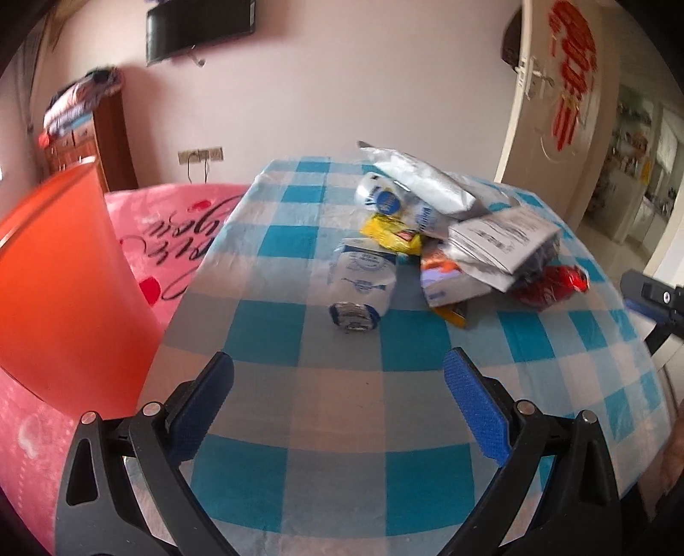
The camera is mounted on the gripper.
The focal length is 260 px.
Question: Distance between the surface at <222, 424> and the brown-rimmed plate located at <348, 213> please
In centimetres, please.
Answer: no brown-rimmed plate in this image

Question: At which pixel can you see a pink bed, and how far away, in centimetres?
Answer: <171, 223>, 48.1 cm

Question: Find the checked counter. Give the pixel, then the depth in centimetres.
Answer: <342, 428>, 14.0 cm

